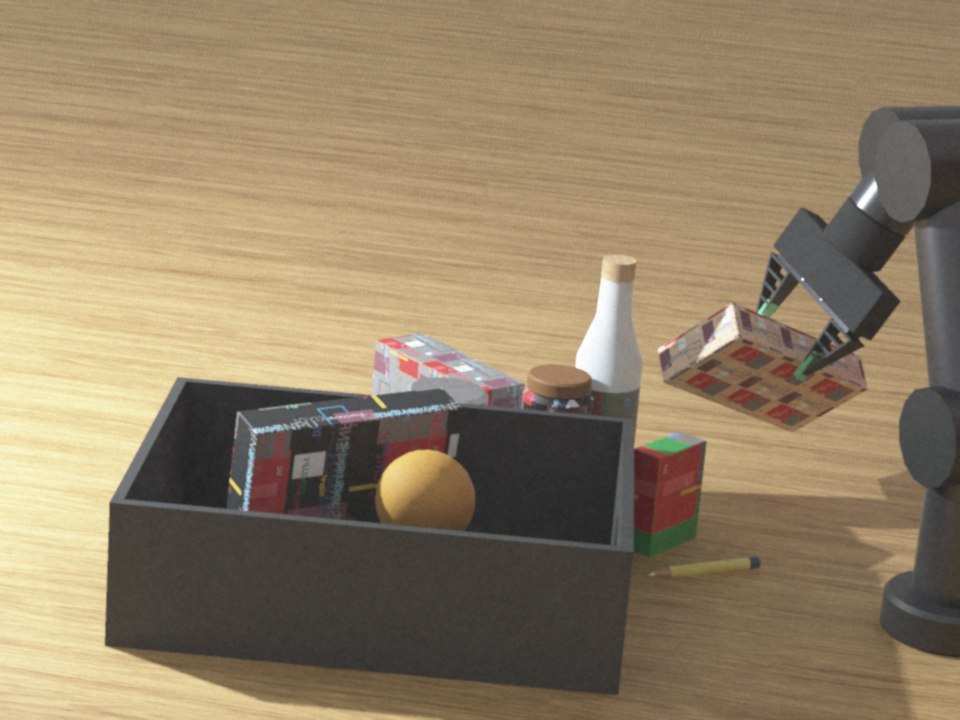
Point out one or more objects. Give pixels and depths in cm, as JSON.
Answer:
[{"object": "box", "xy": [667, 492], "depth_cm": 220.8}]

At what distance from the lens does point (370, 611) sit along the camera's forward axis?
1939 mm

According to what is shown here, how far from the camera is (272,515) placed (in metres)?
1.924

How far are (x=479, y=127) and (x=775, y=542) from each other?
1.553 meters

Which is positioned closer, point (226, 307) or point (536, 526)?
point (536, 526)

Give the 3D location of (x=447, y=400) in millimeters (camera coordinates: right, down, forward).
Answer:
(-27, 33, 2077)

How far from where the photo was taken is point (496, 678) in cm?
195.0

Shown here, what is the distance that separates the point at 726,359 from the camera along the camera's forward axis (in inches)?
89.89

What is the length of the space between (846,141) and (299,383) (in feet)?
4.862

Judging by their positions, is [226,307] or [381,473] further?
[226,307]

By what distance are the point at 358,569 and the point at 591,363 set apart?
42.3 centimetres

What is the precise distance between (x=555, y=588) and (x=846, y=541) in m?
0.454

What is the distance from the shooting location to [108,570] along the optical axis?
6.369 ft

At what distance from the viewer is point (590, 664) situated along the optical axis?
194.2cm

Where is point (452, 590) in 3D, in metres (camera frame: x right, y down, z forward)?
(-0.021, 0.176, 1.929)

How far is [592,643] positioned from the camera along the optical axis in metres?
1.936

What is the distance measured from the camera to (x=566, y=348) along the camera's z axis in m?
2.756

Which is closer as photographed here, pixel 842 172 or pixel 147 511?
pixel 147 511
